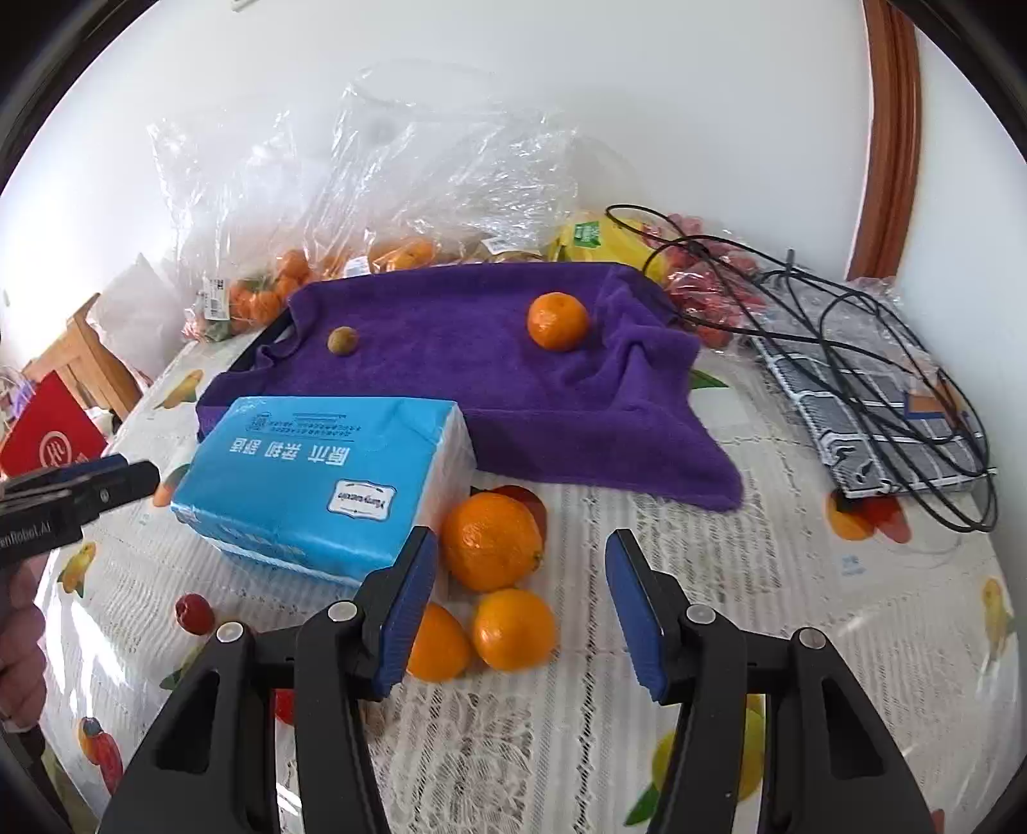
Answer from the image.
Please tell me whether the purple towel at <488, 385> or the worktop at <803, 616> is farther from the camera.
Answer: the purple towel
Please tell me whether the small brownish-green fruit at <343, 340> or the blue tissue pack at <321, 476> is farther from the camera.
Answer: the small brownish-green fruit
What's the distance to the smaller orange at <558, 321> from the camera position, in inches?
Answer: 10.5 inches
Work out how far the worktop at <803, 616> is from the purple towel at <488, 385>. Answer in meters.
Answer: 0.238 meters
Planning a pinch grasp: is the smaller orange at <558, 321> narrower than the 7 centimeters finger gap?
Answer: yep
